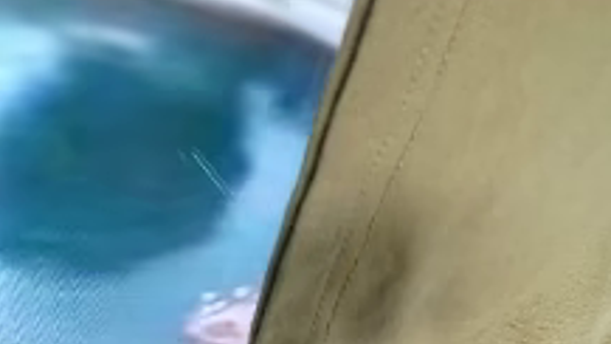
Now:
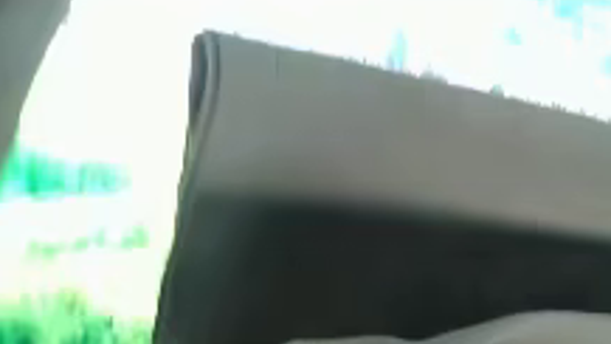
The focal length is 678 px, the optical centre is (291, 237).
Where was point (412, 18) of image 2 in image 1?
out of view
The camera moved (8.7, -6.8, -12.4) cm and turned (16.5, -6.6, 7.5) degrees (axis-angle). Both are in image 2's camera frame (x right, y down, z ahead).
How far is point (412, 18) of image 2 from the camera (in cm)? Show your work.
Same point in image 1: out of view, so can't triangulate
Depth by eye ≈ 26.5 cm
